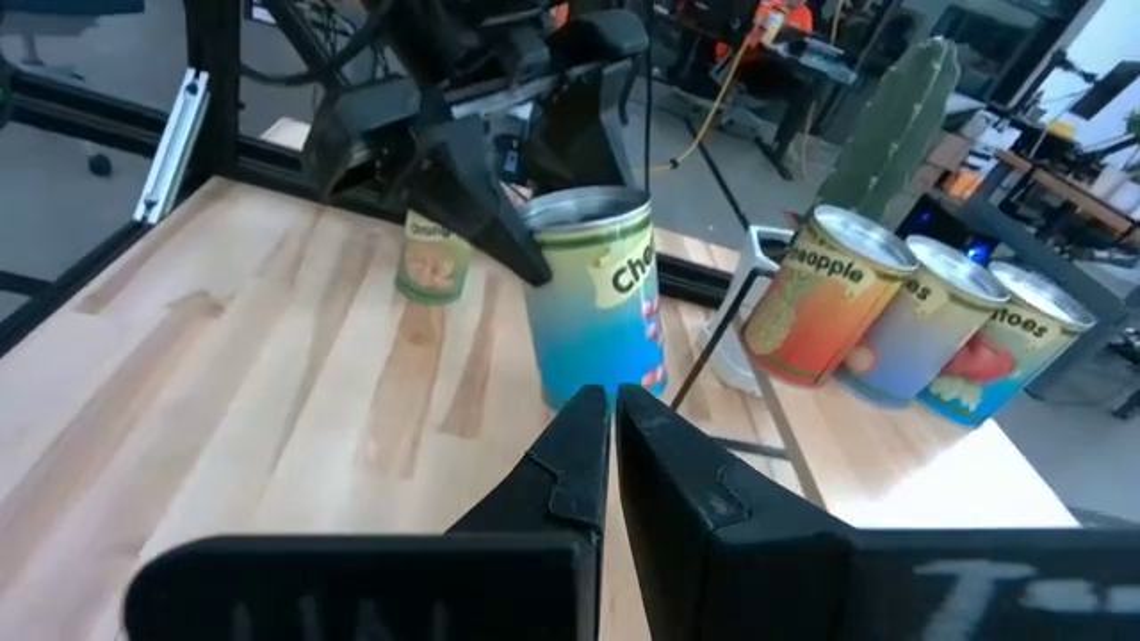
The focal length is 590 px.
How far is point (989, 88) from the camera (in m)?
4.40
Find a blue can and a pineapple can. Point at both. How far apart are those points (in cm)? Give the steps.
Blue can: pixel (595, 308), depth: about 25.8 cm
Pineapple can: pixel (437, 251), depth: about 52.7 cm
Gap across the image: about 14.2 cm
Depth gap = 52.7 - 25.8 = 26.9 cm
Total distance = sqrt(gap across the image^2 + depth gap^2) = sqrt(14.2^2 + 26.9^2) = 30.4 cm
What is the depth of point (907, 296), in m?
0.35
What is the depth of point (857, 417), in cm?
37.4
